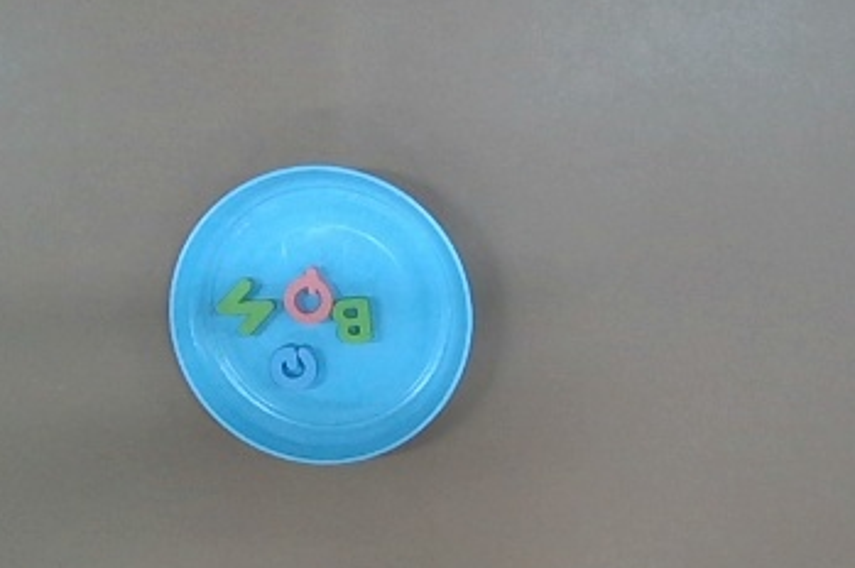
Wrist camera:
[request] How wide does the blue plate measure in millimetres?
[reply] 197mm
